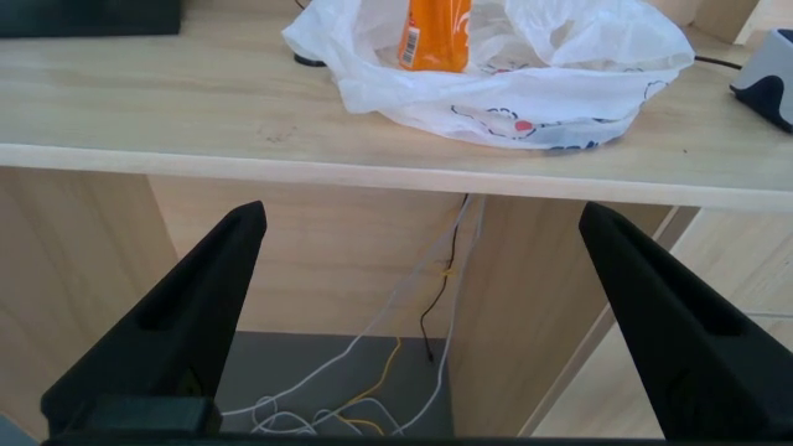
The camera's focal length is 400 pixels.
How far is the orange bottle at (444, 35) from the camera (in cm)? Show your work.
Actual span ≈ 5.7 cm
Endpoints: (403, 34), (468, 36)
Span in the image = √((468 - 403)² + (36 - 34)²) = 65 px
Distance from the camera = focal length × actual span / span in the image = 400 × 5.7 / 65 = 35.1 cm
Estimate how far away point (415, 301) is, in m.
1.088
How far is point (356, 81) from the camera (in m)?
0.261
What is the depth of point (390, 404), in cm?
108.3
